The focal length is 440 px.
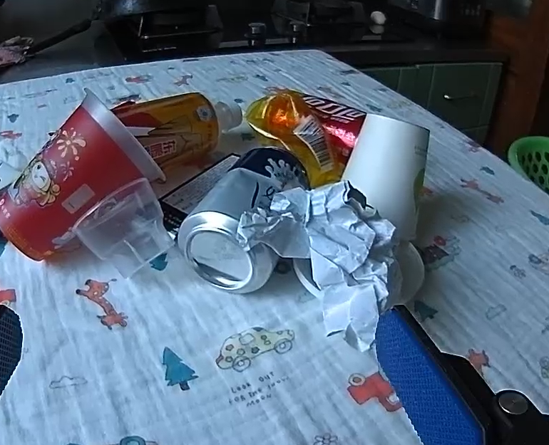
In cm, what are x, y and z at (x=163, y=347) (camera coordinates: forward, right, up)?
(25.6, -6.5, -7.7)

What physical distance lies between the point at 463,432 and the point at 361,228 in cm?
17.9

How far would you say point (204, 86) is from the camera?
619 mm

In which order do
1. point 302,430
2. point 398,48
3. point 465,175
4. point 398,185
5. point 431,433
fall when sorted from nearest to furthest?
1. point 431,433
2. point 302,430
3. point 398,185
4. point 465,175
5. point 398,48

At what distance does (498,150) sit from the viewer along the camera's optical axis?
1.33 meters

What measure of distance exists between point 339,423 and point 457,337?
108 mm

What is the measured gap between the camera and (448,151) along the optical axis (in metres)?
0.50

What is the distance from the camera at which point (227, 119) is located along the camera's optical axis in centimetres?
44.8

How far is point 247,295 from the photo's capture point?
29.8 cm

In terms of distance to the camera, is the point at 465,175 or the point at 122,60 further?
the point at 122,60

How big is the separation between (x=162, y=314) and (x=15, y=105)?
472mm

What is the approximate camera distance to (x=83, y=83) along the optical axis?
620 millimetres

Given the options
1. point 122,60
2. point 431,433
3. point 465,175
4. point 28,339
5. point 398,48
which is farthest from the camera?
point 398,48

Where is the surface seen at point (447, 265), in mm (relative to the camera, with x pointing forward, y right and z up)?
(334, 139, -36)

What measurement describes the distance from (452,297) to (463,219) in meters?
0.11

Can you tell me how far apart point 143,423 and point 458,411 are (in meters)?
0.18

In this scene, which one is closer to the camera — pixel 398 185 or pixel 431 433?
pixel 431 433

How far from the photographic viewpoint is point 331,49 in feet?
3.02

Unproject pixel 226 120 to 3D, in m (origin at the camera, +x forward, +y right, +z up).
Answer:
(0.448, -0.049, 0.106)

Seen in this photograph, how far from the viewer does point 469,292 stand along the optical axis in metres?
0.31

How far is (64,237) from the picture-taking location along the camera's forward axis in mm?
287

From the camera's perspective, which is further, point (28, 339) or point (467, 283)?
point (467, 283)

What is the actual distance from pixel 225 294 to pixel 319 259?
88 mm
